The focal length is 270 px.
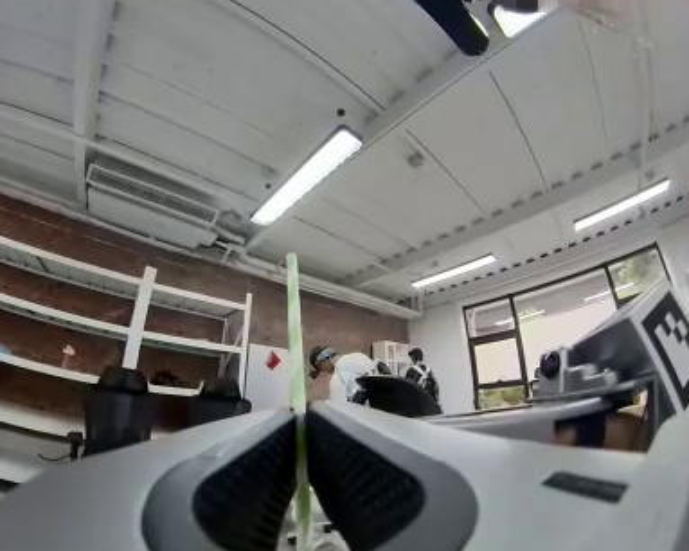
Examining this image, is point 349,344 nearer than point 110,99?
No

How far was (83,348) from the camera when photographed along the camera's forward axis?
1.550 meters

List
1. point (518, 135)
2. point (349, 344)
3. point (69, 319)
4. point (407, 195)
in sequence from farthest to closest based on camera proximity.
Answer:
point (349, 344) → point (407, 195) → point (518, 135) → point (69, 319)

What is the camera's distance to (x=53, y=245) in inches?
60.87

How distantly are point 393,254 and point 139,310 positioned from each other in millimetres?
2907

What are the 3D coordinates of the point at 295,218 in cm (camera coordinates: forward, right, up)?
(269.8, -48.3, 58.3)

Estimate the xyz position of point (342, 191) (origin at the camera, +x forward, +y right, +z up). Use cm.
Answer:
(237.6, -0.3, 74.5)

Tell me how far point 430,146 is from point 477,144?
0.374 meters

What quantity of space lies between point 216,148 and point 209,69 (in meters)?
0.641

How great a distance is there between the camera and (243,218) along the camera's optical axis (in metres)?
2.592

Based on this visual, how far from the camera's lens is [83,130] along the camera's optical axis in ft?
3.782

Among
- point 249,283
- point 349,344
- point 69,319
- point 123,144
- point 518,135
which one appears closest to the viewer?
point 69,319

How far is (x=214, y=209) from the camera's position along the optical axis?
2.139m

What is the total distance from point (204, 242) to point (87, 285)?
1178 millimetres

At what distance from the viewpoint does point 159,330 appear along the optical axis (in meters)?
2.118

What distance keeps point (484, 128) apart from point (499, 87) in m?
0.340

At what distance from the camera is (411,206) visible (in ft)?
8.618

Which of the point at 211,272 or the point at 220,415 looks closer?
the point at 220,415

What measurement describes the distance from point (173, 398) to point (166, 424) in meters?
0.236

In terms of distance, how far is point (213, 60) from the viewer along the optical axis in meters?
1.171

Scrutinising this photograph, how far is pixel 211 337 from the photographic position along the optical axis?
2.477 meters

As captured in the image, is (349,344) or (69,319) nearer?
(69,319)

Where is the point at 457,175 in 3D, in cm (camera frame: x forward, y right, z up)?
(224.4, 98.6, 84.1)
